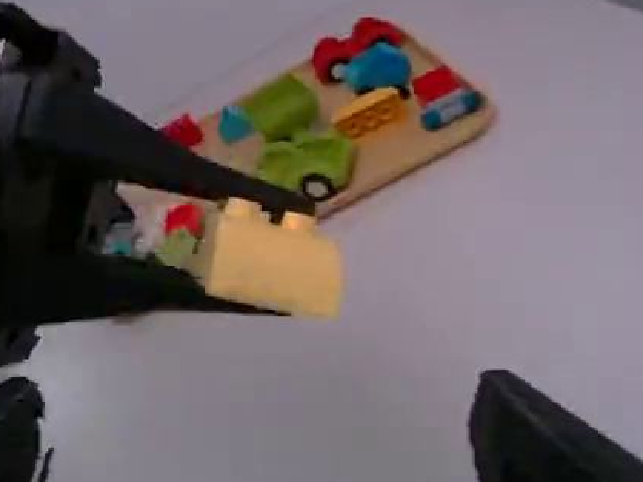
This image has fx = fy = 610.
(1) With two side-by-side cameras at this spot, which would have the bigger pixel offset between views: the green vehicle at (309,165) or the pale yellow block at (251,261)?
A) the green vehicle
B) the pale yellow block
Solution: B
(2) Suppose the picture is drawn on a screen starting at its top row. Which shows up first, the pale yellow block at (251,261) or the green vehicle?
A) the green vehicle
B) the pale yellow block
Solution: A
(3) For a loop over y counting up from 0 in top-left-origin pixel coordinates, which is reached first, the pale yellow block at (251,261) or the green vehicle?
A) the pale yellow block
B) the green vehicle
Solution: B
